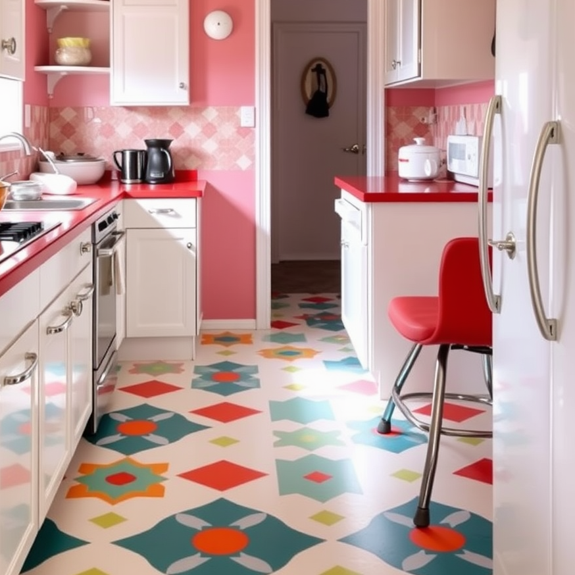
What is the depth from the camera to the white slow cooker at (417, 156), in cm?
424.6
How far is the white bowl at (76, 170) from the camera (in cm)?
470.7
